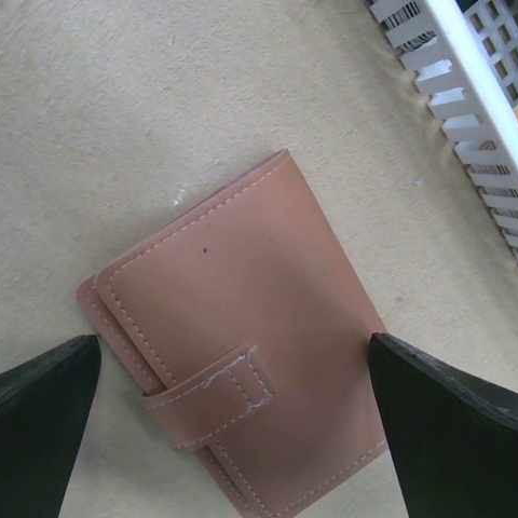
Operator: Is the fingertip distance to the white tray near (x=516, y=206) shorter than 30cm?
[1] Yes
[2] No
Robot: 1
